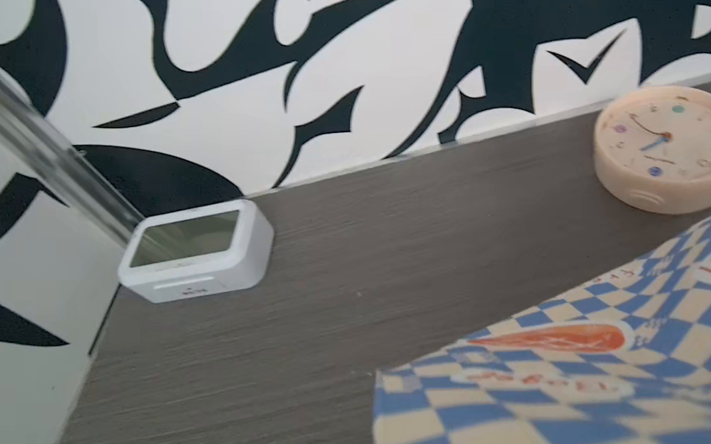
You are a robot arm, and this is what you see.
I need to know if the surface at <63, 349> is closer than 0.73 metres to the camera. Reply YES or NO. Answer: YES
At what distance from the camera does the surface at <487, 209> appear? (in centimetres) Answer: 41.5 centimetres
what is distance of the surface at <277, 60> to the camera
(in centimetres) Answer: 46.8 centimetres
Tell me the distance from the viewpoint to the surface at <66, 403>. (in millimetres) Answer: 532 millimetres
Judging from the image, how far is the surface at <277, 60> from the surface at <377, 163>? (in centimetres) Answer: 16.3 centimetres
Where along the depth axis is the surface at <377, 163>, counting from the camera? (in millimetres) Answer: 549 millimetres
